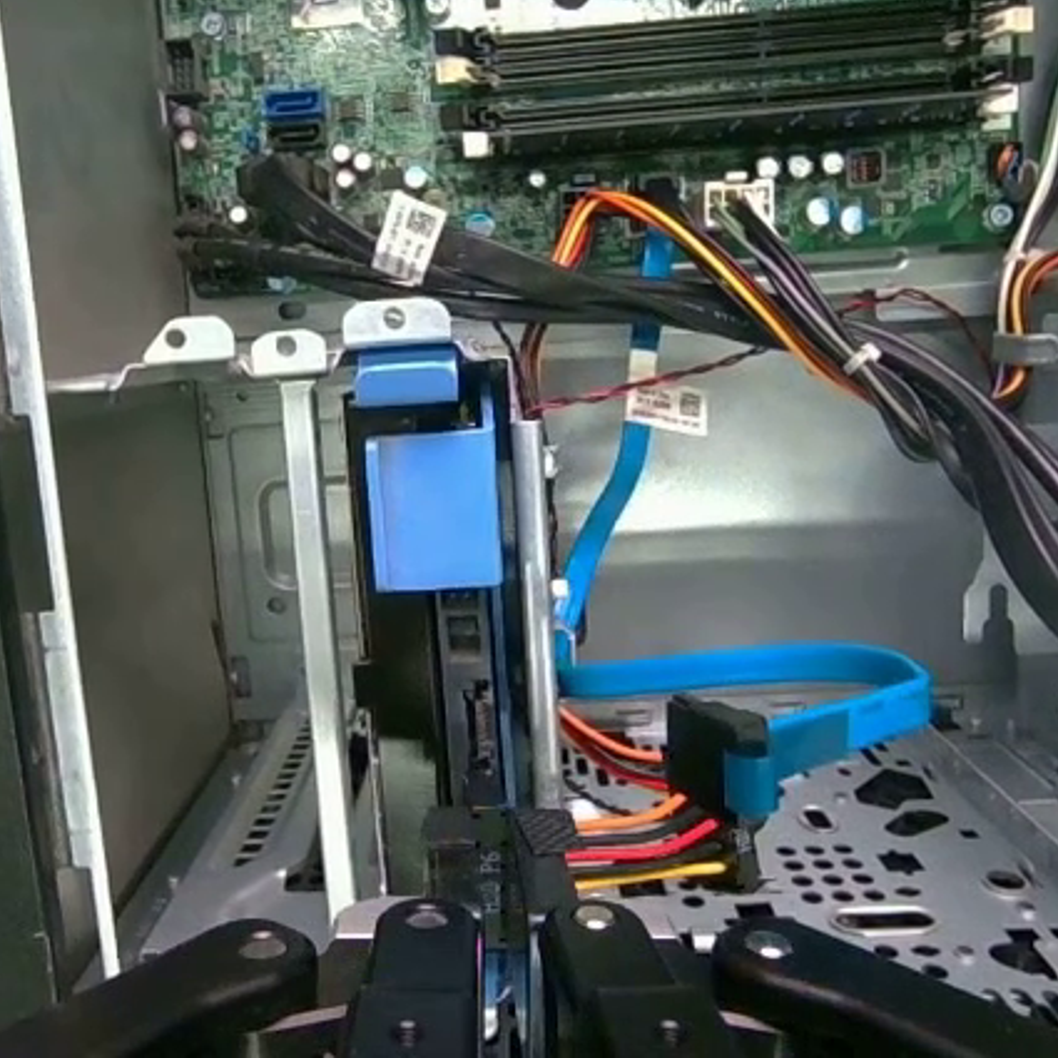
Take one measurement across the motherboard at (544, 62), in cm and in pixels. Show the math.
Actual size ≈ 23.8 cm
Opposite edges: (170, 62), (1029, 62)
Size in the image = 1029 - 170 = 859 px
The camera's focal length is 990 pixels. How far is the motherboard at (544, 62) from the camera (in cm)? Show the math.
Distance = focal length × actual size / size in the image = 990 × 23.8 / 859 = 27.4 cm
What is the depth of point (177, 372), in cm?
16.6
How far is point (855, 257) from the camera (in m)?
0.289
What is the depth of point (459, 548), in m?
0.164
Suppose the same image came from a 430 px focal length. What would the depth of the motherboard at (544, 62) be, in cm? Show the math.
Distance = focal length × actual size / size in the image = 430 × 23.8 / 859 = 11.9 cm
